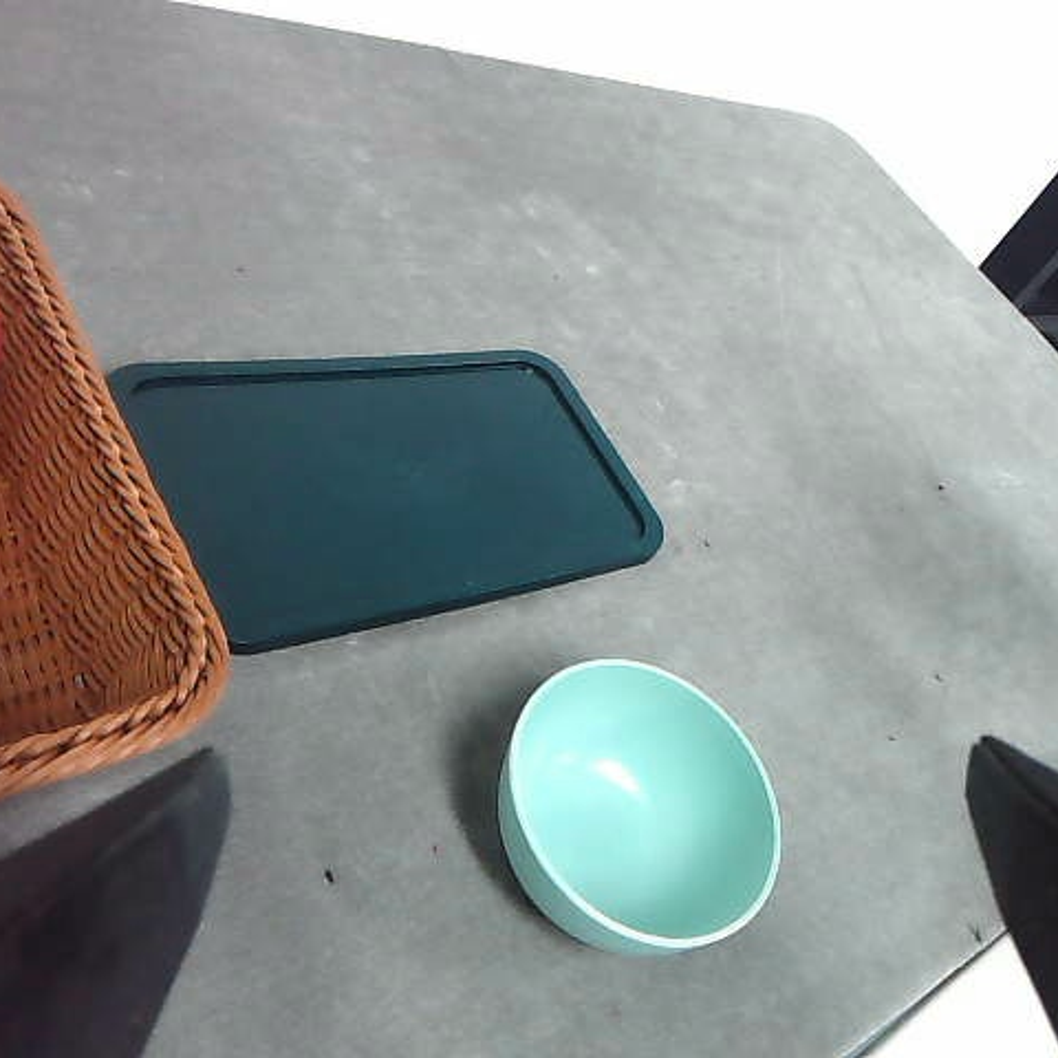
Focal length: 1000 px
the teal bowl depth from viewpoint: 45 cm.
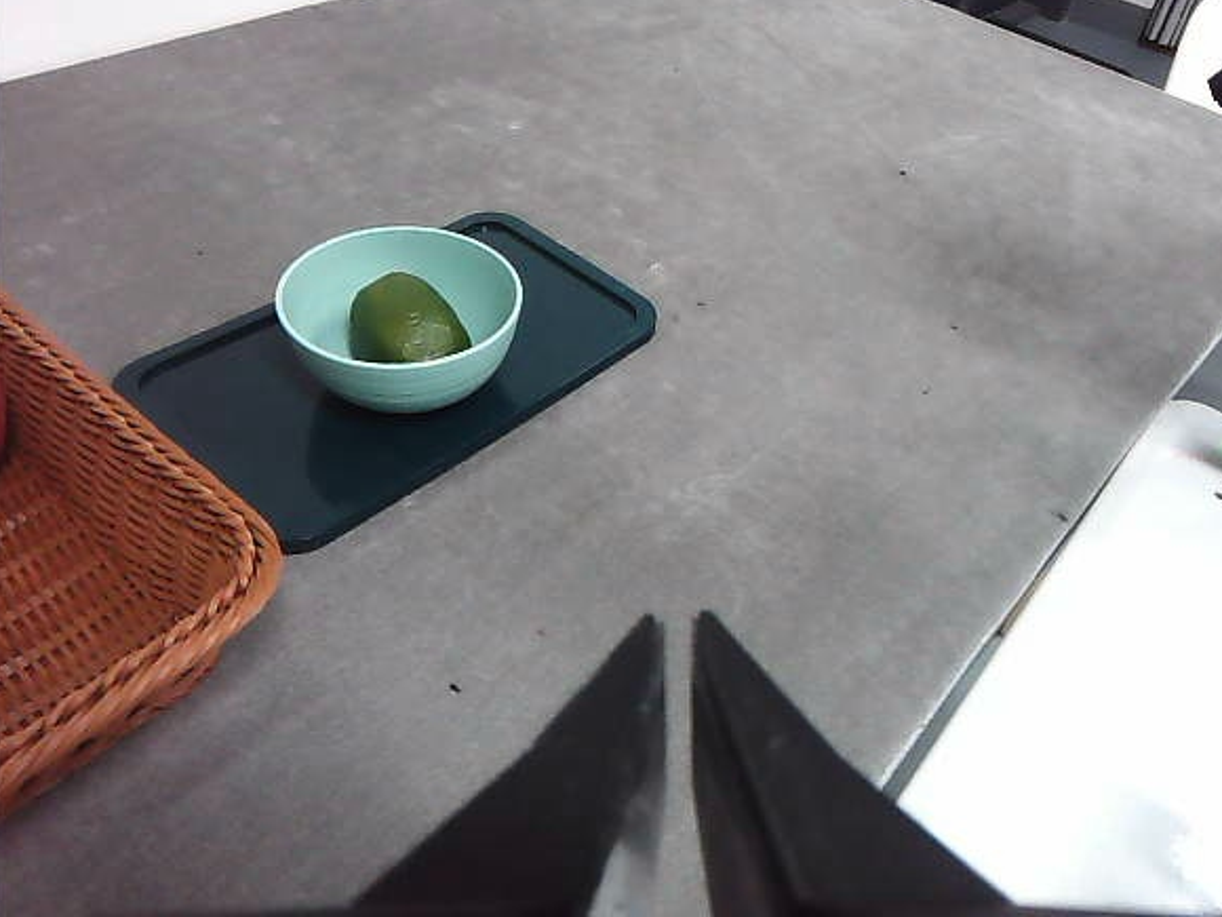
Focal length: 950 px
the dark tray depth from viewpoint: 49 cm.
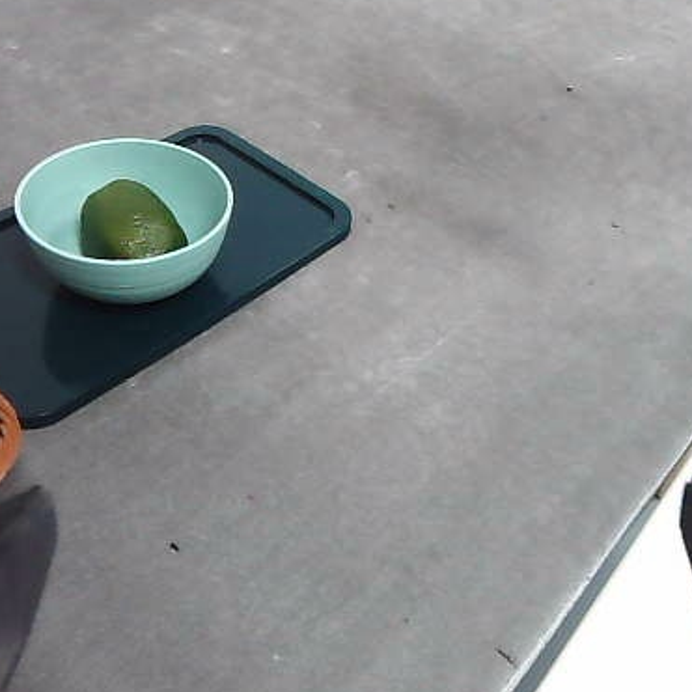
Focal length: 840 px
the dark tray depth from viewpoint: 58 cm.
